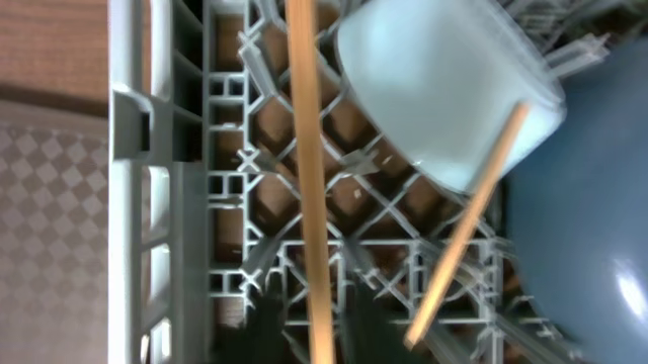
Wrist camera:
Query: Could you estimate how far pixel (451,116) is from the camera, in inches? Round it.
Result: about 5 inches
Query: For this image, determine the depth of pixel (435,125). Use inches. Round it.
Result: about 5 inches
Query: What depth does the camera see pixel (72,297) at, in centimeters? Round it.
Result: about 23 centimeters
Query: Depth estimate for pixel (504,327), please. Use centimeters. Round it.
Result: about 22 centimeters
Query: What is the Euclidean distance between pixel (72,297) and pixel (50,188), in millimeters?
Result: about 80 millimeters
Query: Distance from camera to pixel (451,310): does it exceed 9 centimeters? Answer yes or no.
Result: yes
